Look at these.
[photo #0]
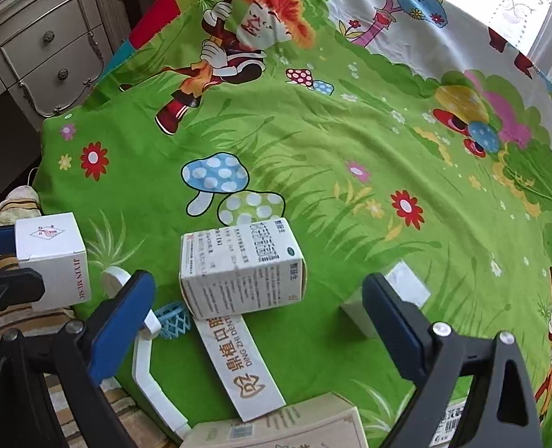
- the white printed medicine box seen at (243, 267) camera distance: 14 centimeters
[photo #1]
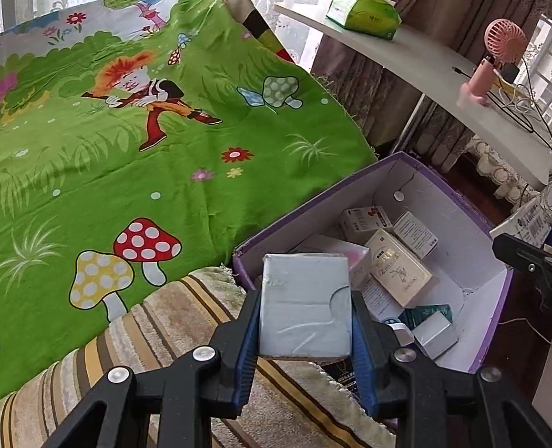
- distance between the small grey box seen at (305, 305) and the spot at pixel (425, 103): 80 centimeters
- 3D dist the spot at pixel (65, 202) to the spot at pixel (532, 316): 162 centimeters
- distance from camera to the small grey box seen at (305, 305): 10 centimeters
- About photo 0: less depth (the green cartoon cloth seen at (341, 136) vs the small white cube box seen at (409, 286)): The small white cube box
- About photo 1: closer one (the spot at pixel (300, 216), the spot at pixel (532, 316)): The spot at pixel (300, 216)
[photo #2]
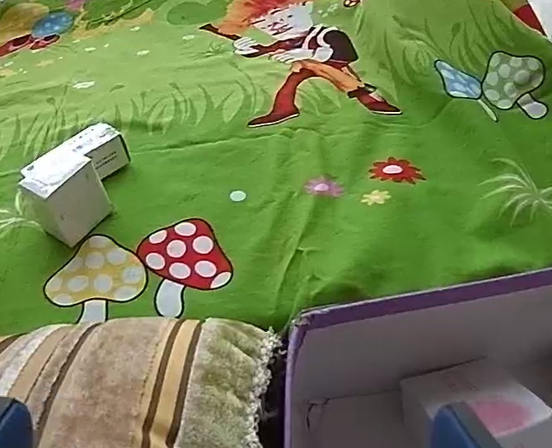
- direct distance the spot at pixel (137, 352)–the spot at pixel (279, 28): 40 centimeters
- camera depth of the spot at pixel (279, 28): 50 centimeters
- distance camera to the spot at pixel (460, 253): 28 centimeters
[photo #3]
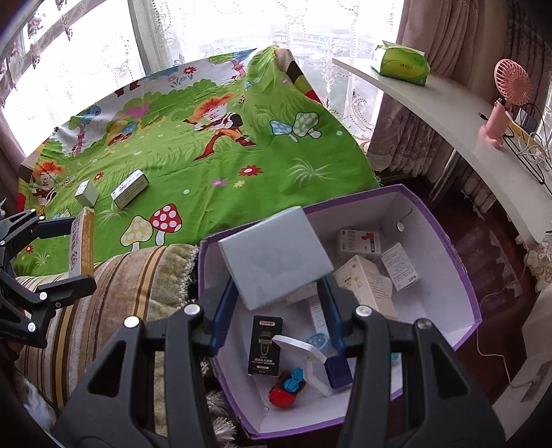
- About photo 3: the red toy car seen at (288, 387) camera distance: 20 centimeters
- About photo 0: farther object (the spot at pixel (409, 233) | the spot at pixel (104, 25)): The spot at pixel (104, 25)
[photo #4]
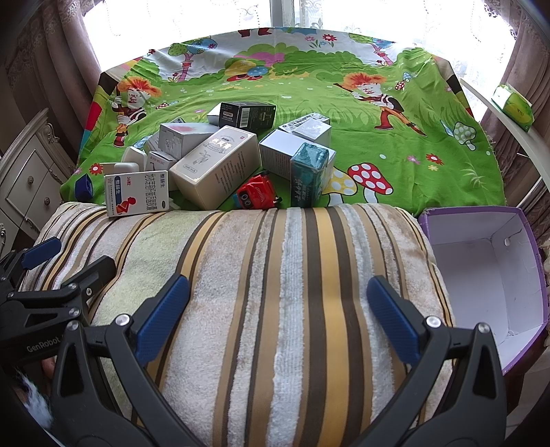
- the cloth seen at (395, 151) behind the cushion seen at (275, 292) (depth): 19 centimeters
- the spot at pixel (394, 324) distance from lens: 7 centimeters
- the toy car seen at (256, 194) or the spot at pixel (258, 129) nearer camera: The toy car seen at (256, 194)
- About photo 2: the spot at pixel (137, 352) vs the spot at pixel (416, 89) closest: The spot at pixel (137, 352)
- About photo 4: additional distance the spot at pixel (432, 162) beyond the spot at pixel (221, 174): 5 centimeters
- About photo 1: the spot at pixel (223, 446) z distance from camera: 10 centimeters
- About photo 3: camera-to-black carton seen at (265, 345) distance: 23 centimeters
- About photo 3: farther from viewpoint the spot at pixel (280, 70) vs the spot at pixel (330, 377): The spot at pixel (280, 70)
